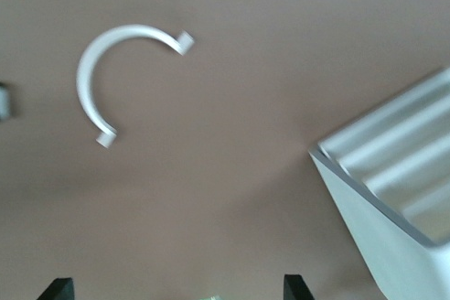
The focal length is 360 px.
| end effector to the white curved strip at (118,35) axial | 32.9 centimetres |
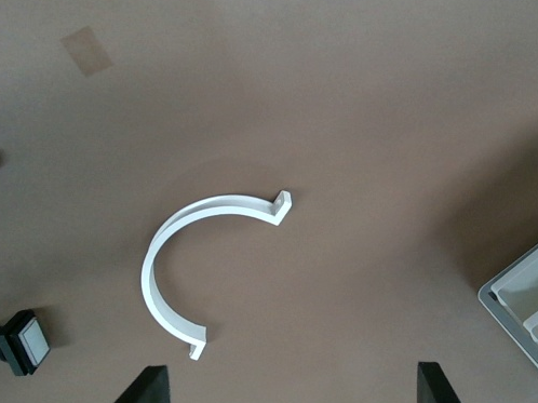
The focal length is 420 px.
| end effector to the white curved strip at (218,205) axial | 21.4 centimetres |
